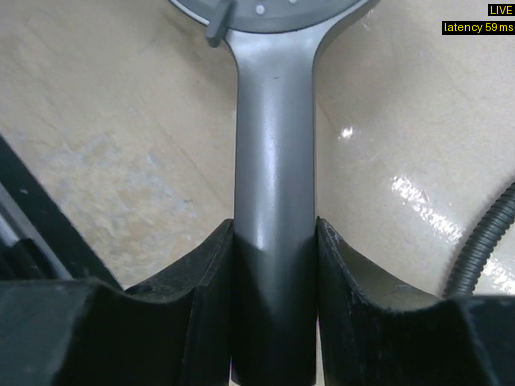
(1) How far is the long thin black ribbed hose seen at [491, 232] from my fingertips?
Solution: 12.0 centimeters
